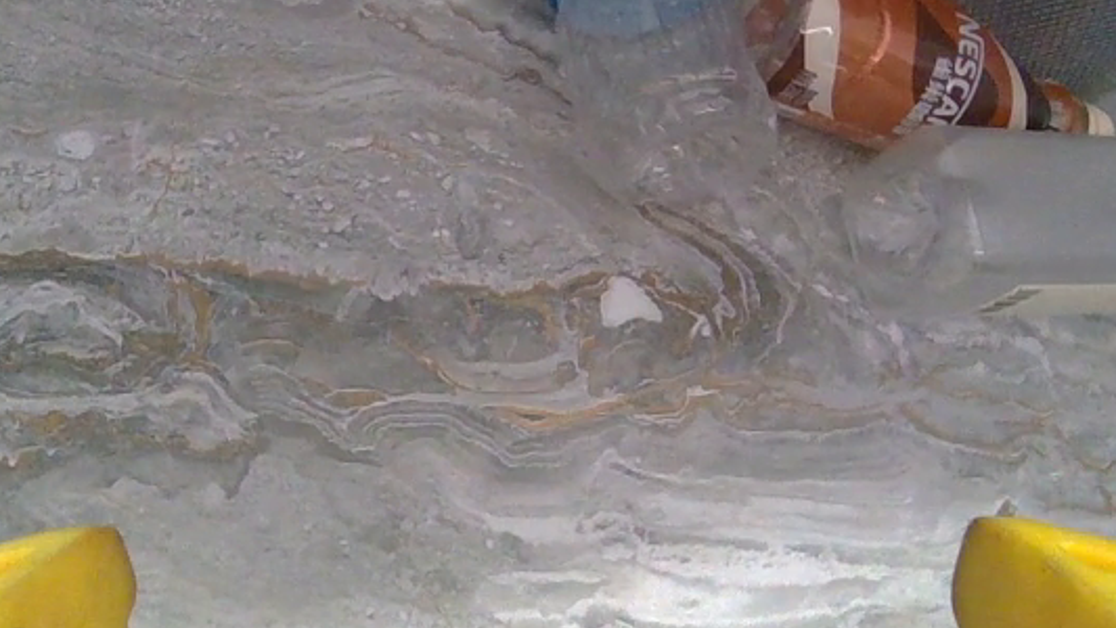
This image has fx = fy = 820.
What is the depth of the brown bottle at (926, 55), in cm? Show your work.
Actual span: about 5.4 cm
Edges: (887, 143), (952, 0)
Apparent span = sqrt((952 - 887)^2 + (143 - 0)^2) = 157 px
Depth = focal length * actual span / apparent span = 820 * 5.4 / 157 = 28.2 cm
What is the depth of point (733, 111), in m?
0.24
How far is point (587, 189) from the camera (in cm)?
28.8
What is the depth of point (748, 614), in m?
0.25
